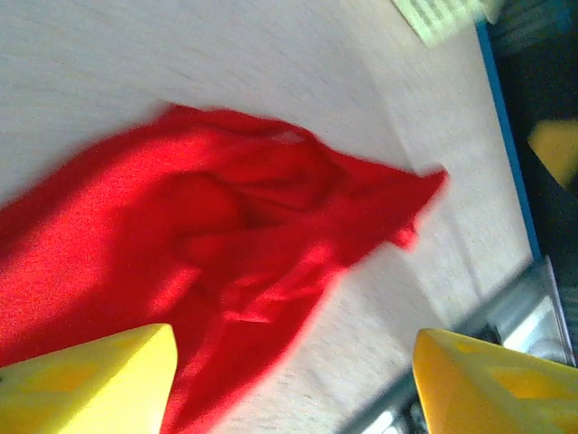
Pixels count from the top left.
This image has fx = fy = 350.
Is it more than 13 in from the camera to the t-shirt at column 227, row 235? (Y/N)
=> N
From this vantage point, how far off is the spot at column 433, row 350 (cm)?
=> 8.1 cm
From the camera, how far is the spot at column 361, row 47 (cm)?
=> 39.6 cm
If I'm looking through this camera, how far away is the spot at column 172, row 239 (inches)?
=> 9.5 in
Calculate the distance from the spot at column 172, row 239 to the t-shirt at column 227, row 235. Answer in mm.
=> 41 mm
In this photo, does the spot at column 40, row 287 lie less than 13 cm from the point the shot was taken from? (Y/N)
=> N
